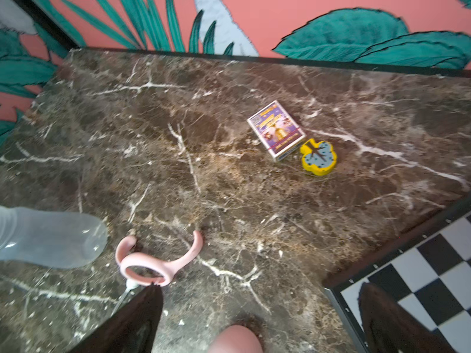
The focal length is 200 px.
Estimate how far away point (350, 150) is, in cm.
30.7
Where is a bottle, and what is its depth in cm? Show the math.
Position in the image: (52, 239)
Endpoints: (38, 264), (43, 211)
Span in the image = √((43 − 38)² + (264 − 211)²) = 53 px
True span ≈ 9.6 cm
Distance from the camera = focal length × true span ÷ span in the image = 200 × 9.6 ÷ 53 = 36.2 cm
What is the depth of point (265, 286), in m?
0.27
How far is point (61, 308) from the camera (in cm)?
31.7
